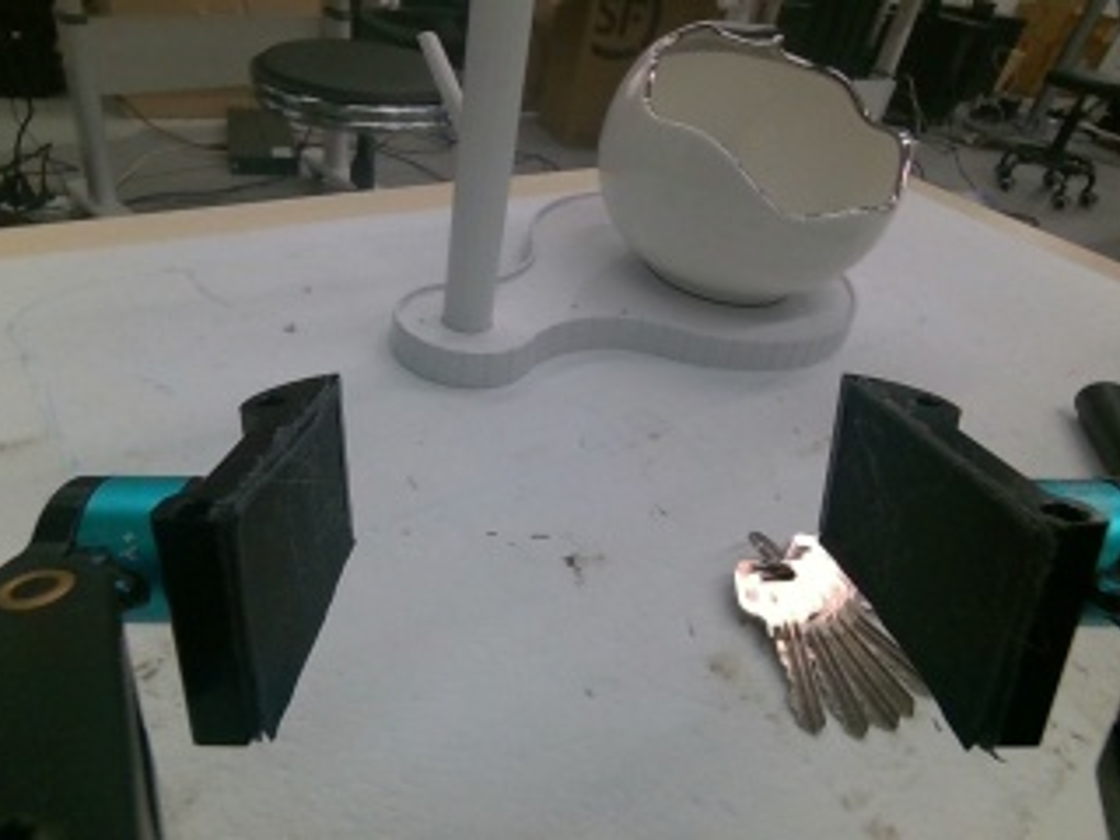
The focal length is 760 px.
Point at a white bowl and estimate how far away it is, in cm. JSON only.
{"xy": [726, 218], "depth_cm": 30.6}
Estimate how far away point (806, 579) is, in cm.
23.6
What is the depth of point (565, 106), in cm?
256.5
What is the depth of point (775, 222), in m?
0.300
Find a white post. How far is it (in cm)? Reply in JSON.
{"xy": [498, 36], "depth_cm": 23.6}
